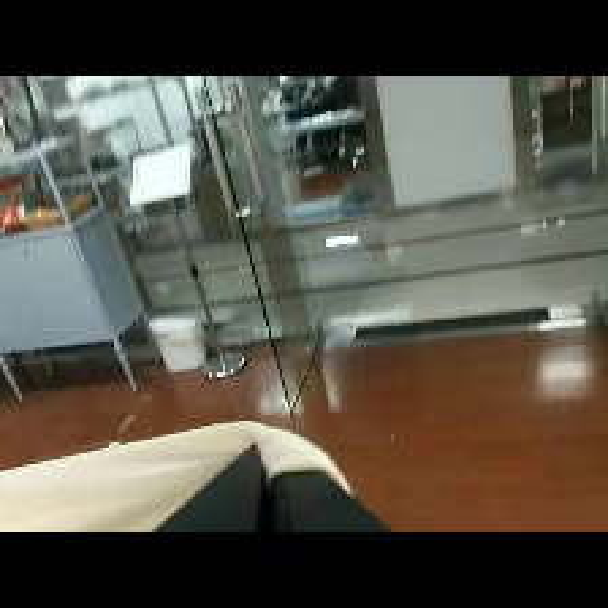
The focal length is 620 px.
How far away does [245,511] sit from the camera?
0.143 meters

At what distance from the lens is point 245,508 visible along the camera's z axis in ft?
0.475

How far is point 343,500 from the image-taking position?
0.149 metres

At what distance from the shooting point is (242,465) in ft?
0.572
